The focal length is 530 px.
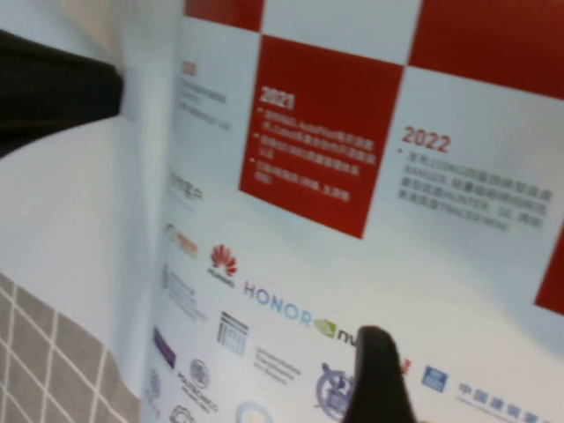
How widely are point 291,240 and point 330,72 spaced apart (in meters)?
0.060

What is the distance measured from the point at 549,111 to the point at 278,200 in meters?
0.092

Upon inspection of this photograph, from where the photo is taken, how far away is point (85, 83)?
22.8 centimetres

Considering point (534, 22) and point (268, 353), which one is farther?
point (268, 353)

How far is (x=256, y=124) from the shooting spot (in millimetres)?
195

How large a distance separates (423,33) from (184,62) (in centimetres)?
9.8

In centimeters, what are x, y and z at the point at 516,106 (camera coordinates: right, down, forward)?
(6.4, -3.1, 14.5)

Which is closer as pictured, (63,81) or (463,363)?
(463,363)

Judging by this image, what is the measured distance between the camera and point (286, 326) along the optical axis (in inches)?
7.98

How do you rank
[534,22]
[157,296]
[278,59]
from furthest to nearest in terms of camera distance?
[157,296]
[278,59]
[534,22]

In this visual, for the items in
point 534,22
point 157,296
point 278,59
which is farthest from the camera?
point 157,296

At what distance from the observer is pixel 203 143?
0.699 feet

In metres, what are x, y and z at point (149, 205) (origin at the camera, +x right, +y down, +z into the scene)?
(-0.061, -0.008, 0.251)

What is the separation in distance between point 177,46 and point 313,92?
68mm

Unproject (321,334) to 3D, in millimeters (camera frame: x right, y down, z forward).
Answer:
(15, 40, 194)

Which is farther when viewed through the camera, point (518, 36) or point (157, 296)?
point (157, 296)

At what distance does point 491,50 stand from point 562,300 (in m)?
0.071

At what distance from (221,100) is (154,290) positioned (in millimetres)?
104

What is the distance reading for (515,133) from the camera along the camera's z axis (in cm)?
14.6

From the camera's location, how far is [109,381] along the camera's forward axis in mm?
315

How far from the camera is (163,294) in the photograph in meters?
0.252

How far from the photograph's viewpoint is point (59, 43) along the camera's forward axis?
0.871ft

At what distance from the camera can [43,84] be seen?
215 mm
